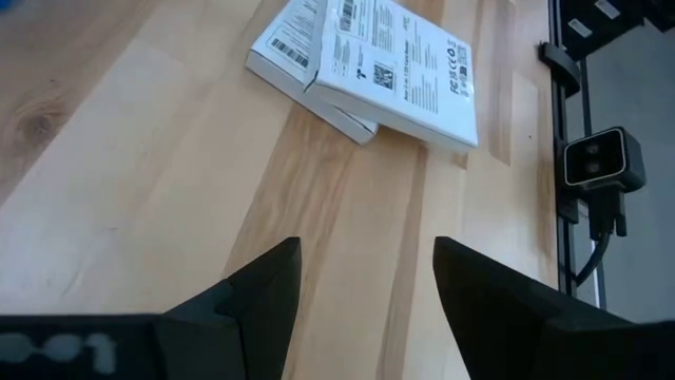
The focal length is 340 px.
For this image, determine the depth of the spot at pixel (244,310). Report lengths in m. 0.062 meters
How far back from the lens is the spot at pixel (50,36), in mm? 157 millimeters
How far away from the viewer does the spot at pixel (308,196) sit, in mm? 188 millimeters
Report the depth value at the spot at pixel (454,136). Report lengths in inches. 8.5 inches
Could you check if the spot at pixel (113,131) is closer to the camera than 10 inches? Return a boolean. true
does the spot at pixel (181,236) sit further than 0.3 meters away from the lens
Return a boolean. false
